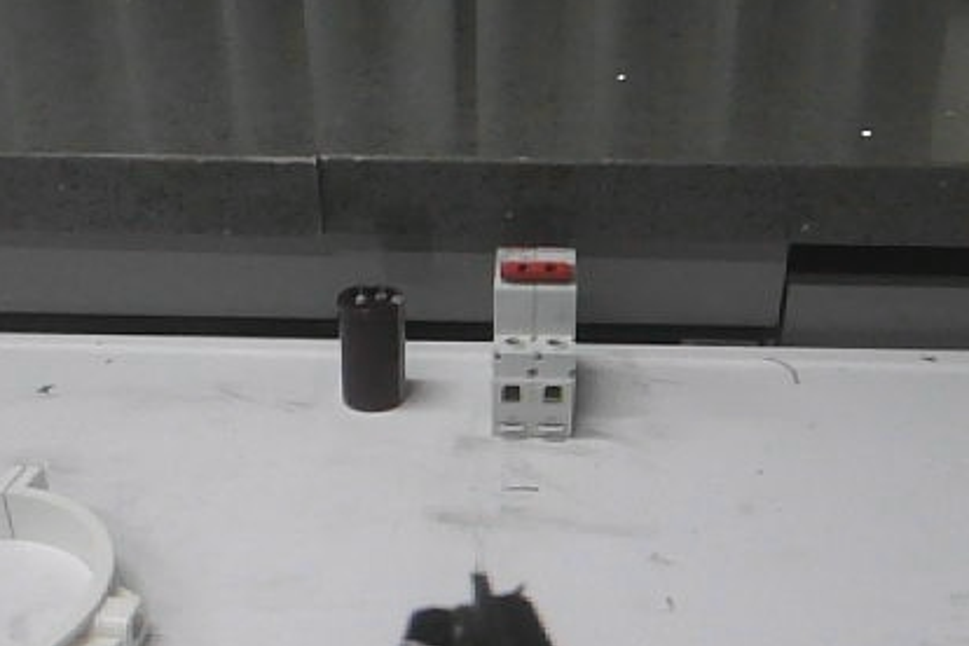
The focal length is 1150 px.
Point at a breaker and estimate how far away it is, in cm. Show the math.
Pixel: (534, 342)
Opposite edges: (496, 341), (575, 343)
Span in the image = √((575 - 496)² + (343 - 341)²) = 79 px
Real span ≈ 3.4 cm
Depth = focal length × real span / span in the image = 1150 × 3.4 / 79 = 49.5 cm
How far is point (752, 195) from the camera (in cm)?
54.9
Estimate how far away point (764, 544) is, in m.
0.43
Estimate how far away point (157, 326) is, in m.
0.61
